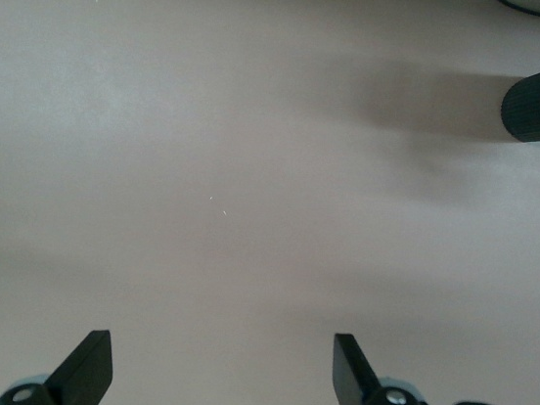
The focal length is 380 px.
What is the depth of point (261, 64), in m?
0.551
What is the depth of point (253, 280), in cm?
58.3
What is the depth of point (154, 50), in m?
0.549
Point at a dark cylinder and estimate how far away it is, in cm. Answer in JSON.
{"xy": [532, 103], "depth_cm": 47.9}
